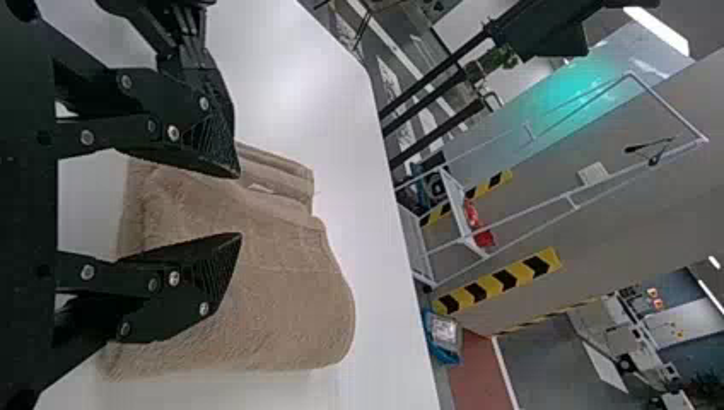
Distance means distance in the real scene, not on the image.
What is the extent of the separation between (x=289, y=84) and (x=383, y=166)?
0.213 metres

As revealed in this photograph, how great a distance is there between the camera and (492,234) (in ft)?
6.737

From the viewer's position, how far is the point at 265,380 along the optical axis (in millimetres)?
282

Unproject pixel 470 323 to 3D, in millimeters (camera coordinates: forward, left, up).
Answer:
(2505, -696, -815)

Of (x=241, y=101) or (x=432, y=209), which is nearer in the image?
(x=241, y=101)

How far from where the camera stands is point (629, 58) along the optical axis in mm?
2239

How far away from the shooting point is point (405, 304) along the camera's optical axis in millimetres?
489

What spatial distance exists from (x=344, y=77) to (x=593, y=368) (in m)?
6.197

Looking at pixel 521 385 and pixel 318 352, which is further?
pixel 521 385

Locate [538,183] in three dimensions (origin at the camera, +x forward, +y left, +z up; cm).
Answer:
(220.5, -102.1, 11.8)

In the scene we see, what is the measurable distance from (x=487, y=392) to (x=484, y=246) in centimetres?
107.0

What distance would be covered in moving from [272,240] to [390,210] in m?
0.317

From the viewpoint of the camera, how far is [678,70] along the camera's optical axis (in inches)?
75.74

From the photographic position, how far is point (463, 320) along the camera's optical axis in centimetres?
244.6

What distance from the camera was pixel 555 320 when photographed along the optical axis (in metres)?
4.986

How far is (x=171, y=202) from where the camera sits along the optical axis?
24.5cm

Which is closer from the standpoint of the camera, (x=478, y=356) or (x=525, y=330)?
(x=478, y=356)
